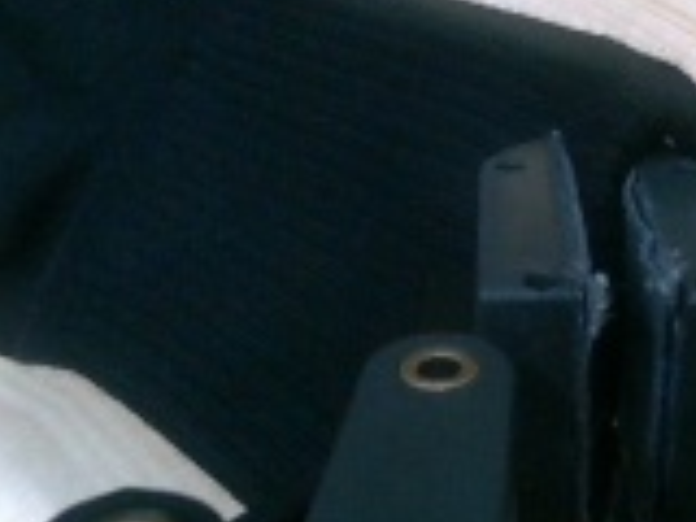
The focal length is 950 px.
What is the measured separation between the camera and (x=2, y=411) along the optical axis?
21.6 cm

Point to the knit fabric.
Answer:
[163, 137]

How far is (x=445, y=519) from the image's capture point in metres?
0.059

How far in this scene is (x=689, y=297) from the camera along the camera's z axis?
7.2 centimetres

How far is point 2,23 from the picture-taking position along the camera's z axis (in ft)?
0.621
